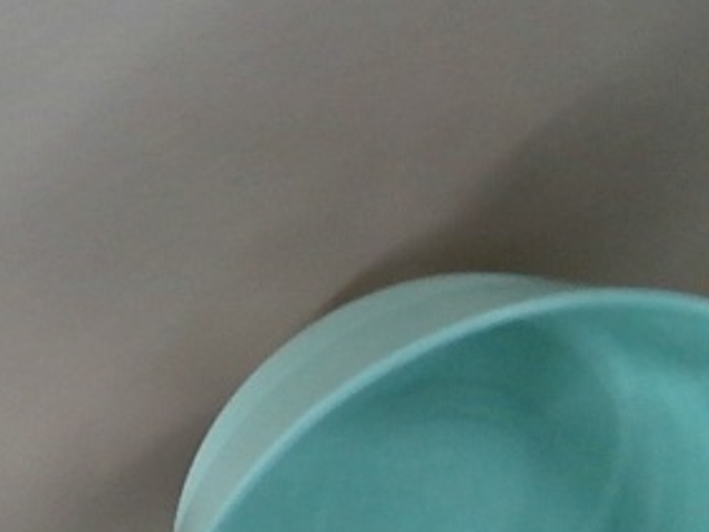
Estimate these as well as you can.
How far is the surface at (21,180) from me, looking through this camera?
A) 191 mm
B) 409 mm

A) 191 mm

How far is the surface at (124,150) from me, looking through this camera?
A) 67 mm
B) 40 mm
C) 113 mm
D) 191 mm

D) 191 mm

How far is the surface at (165,455) from me, looking through this camera?
A) 451 mm
B) 214 mm

B) 214 mm

